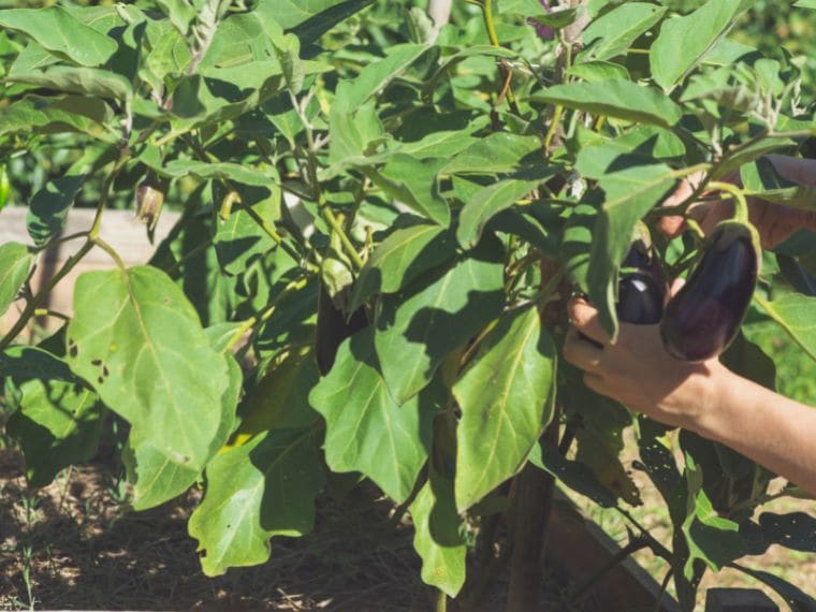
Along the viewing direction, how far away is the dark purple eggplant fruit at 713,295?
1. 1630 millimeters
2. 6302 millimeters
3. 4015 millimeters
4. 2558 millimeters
1

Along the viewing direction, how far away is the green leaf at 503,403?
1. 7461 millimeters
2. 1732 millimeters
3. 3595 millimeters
2

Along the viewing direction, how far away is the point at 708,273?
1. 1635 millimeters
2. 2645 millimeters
1

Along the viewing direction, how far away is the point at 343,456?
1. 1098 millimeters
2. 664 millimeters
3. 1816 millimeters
3

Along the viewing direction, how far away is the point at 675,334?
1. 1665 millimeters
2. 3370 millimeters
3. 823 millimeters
1

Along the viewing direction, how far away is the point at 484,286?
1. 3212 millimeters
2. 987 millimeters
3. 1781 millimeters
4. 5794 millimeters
3

